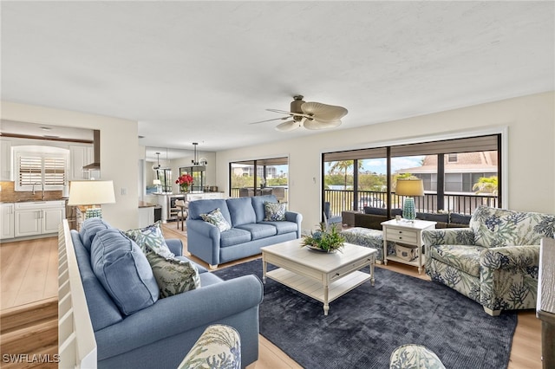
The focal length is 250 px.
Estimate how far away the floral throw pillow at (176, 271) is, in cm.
152.1
